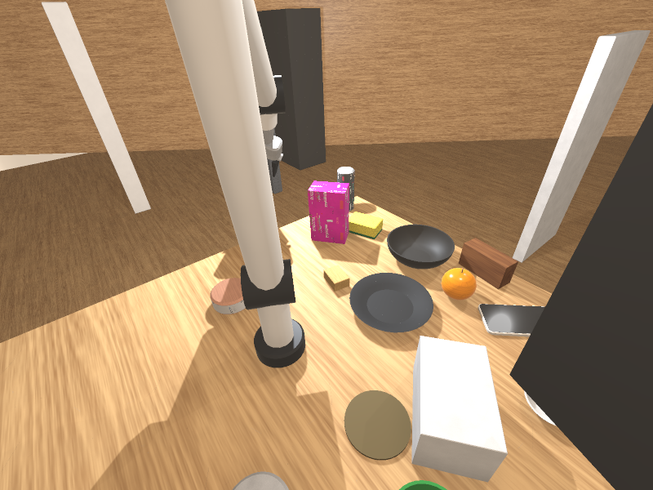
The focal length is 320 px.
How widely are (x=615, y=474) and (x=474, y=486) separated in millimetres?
171

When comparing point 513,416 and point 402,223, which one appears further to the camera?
point 402,223

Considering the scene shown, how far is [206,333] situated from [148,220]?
6.910 ft

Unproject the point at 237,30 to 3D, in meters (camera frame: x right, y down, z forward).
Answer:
(-0.067, -0.161, 0.237)

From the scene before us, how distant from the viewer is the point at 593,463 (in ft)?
1.036

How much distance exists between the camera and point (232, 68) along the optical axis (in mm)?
248

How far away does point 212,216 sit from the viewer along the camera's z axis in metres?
2.404

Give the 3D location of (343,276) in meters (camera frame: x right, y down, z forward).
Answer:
(0.038, 0.072, 0.719)

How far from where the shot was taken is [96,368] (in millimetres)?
575

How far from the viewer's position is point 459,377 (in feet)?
1.447

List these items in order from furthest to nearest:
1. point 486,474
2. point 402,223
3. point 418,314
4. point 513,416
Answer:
point 402,223
point 418,314
point 513,416
point 486,474

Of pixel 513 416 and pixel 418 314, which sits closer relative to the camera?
pixel 513 416

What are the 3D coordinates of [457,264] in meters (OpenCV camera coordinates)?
(0.323, 0.047, 0.778)

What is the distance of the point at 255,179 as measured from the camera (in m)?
0.328

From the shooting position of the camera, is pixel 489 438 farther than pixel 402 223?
No

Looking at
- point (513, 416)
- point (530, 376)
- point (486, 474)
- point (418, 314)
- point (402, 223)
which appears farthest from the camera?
point (402, 223)

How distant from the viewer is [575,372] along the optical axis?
1.020 ft

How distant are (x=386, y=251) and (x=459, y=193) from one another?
2014 millimetres

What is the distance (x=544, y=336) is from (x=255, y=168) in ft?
1.153

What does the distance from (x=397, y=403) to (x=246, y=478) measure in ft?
0.791

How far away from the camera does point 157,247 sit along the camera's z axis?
2102 millimetres

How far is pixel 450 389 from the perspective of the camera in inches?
16.81

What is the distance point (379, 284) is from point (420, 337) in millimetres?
226
